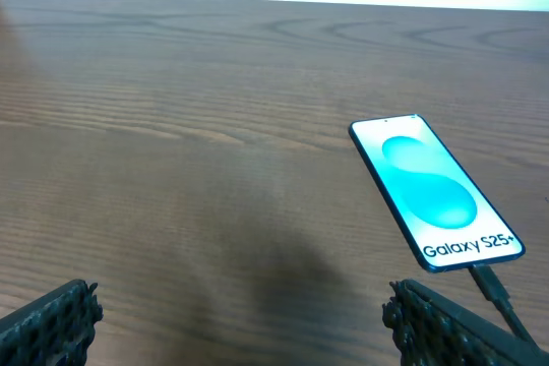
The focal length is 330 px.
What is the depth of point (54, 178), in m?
0.291
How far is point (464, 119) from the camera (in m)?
0.336
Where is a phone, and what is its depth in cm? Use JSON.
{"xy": [458, 234], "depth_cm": 23.8}
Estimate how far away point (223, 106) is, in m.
0.355
